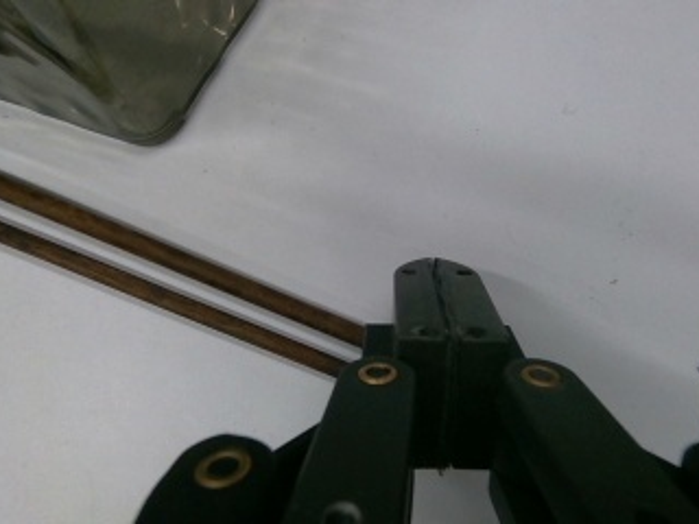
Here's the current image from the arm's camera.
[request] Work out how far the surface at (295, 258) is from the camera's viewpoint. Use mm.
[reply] I'd say 125 mm.
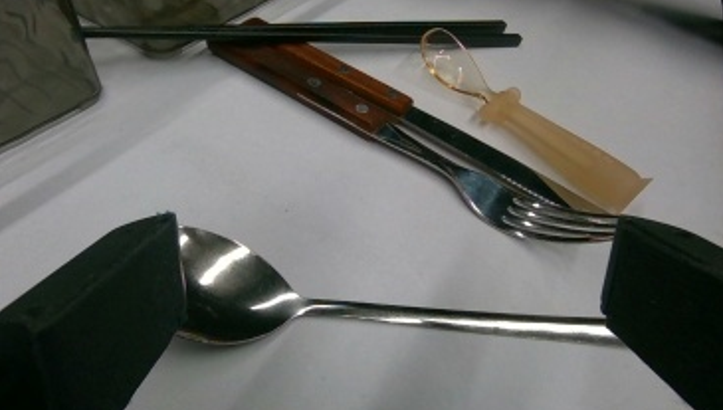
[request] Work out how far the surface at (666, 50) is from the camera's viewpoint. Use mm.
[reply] I'd say 298 mm.
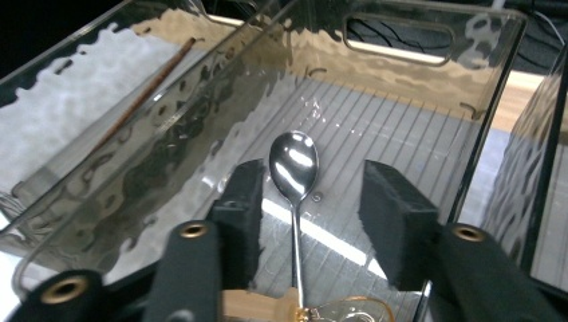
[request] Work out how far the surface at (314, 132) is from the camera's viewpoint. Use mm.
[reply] I'd say 243 mm.
